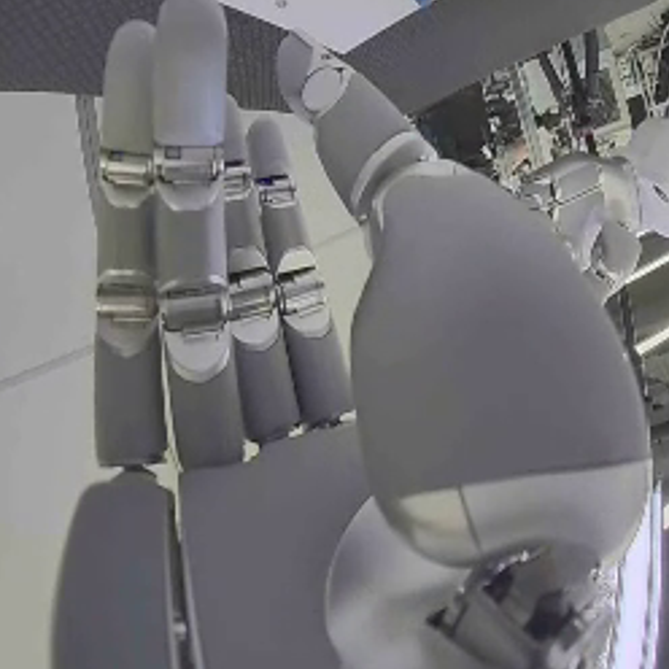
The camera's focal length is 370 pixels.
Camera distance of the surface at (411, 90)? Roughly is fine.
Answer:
Approximately 55 cm
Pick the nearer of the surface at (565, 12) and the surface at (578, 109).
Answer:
The surface at (565, 12)
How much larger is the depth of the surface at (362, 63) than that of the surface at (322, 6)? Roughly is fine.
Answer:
Approximately 14 cm
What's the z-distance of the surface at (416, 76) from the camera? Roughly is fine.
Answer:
Approximately 48 cm
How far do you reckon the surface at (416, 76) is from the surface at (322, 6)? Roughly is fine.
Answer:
Approximately 29 cm
